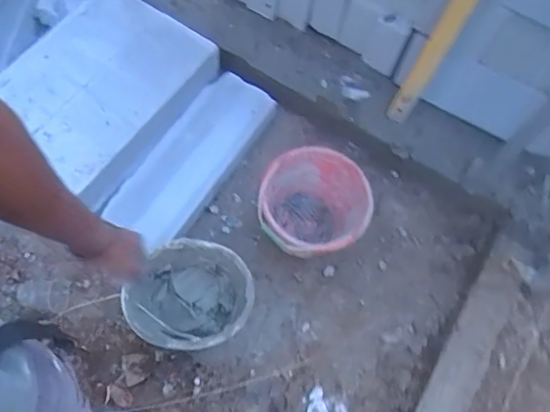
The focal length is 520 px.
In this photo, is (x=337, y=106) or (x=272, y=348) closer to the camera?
(x=272, y=348)

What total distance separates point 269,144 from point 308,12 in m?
0.393

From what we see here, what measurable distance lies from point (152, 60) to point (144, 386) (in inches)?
32.17

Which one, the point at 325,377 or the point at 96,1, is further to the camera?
the point at 96,1

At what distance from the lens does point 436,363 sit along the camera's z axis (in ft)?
4.200

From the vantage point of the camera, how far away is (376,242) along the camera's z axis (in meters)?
1.422

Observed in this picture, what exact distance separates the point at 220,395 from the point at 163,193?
1.757 feet

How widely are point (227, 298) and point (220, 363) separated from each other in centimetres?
17.2

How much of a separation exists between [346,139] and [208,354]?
71.4cm

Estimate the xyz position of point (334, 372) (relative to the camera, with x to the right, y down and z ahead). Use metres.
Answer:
(0.145, 0.408, 1.282)

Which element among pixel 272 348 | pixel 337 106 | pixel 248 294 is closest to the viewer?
pixel 248 294

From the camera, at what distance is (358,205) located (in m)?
1.372

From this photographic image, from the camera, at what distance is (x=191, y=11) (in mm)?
1566

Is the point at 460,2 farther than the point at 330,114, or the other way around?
the point at 330,114

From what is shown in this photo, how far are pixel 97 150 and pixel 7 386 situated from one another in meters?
0.908

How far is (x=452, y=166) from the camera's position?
1.476 m

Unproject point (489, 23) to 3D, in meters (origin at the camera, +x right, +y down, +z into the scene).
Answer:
(0.516, -0.442, 1.285)

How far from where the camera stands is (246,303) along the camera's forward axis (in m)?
1.147

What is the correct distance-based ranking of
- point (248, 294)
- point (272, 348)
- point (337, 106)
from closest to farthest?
point (248, 294) → point (272, 348) → point (337, 106)

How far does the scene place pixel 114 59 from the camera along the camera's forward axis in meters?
1.335

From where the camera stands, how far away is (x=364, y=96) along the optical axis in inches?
59.09

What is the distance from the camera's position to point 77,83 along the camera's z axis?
130.8cm

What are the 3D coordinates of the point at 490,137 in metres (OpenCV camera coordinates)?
(0.595, -0.190, 1.470)
